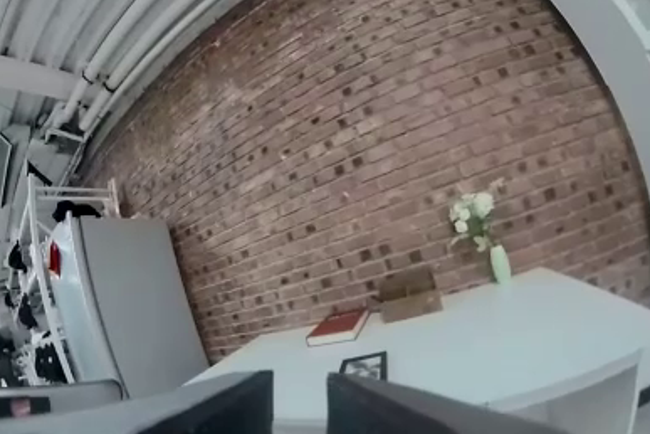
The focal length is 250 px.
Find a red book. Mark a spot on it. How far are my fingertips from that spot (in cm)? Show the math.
Where the fingertips would meet: pixel (285, 370), depth ≈ 10.7 cm
Red book: pixel (343, 325), depth ≈ 80.6 cm
Forward = object depth - fingertip depth = 80.6 - 10.7 = 69.9 cm
Right of the fingertips ≈ 14.7 cm
Down from the fingertips ≈ 19.1 cm
Total distance = sqrt(forward^2 + right^2 + down^2) = sqrt(69.9^2 + 14.7^2 + 19.1^2) = 73.9 cm
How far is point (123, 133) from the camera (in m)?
1.567
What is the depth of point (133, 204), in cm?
154.2
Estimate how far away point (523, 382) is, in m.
0.290
